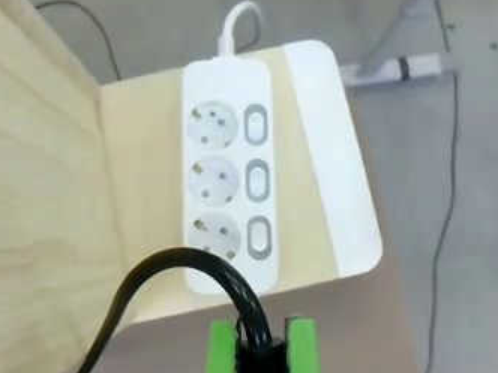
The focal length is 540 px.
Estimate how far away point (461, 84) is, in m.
1.44
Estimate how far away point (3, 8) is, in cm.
24.1
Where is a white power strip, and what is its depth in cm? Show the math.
Location: (227, 90)
Edges: (183, 175), (275, 172)
Size in the image = √((275 - 183)² + (175 - 172)²) = 92 px
Real size ≈ 6.8 cm
Depth = focal length · real size / size in the image = 540 · 6.8 / 92 = 39.9 cm
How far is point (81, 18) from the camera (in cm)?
142.3
